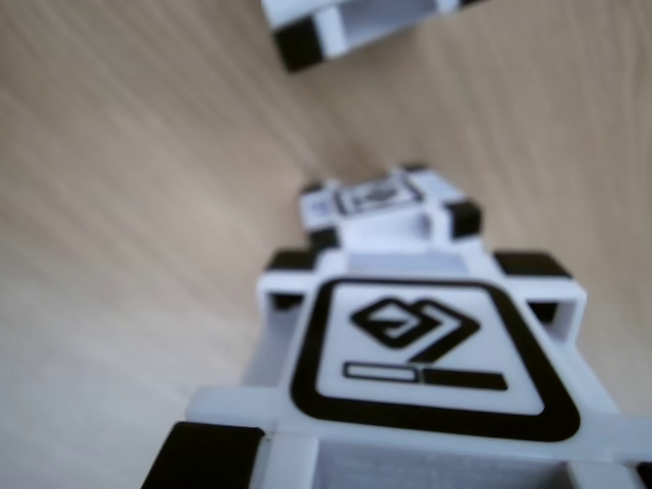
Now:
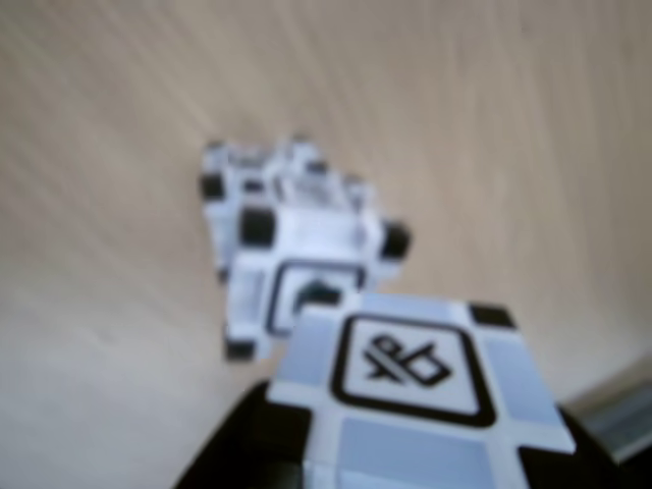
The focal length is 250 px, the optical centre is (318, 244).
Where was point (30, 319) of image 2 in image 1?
out of view
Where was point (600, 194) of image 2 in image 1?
[572, 174]
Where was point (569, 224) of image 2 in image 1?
[539, 214]
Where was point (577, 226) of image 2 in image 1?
[548, 215]
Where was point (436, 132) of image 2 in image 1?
[366, 118]
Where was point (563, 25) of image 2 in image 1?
out of view
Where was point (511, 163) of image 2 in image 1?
[465, 148]
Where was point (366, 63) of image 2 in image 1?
[252, 28]
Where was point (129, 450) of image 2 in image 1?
out of view
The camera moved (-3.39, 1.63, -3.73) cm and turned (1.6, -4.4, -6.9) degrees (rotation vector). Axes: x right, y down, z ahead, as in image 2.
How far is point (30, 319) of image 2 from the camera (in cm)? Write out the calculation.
In image 1: out of view, so can't triangulate
Depth by eye ≈ 19.0 cm
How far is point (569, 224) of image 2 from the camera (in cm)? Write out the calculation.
In image 1: (539, 214)
Lens distortion: small
With the camera's turn undone = (539, 214) rotated by (-1.6, 4.4, 6.9) degrees = (577, 249)
Shift in y = 249 - 224 = 25 px
Pixels from centre = 249 - 244 = 5 px
Depth = (focal length × move down - pixels from centre × move ahead) / shift = (250 × 1.63 - 5 × (-3.73)) / 25 = (407.5 - (-18.65)) / 25 = 426.15 / 25 = 17.0 cm
